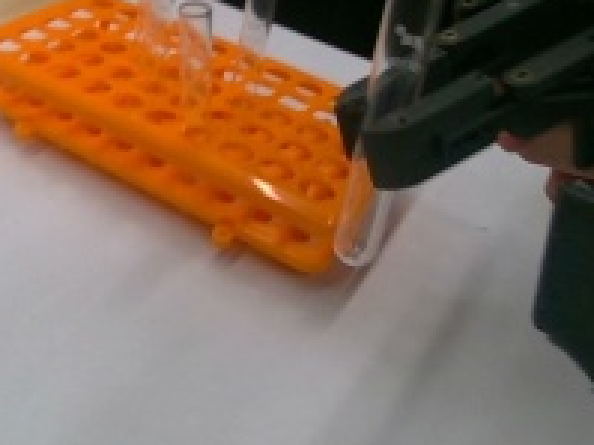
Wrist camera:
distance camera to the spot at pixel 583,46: 198 millimetres
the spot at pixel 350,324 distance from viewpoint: 321 millimetres
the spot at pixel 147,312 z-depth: 294 millimetres
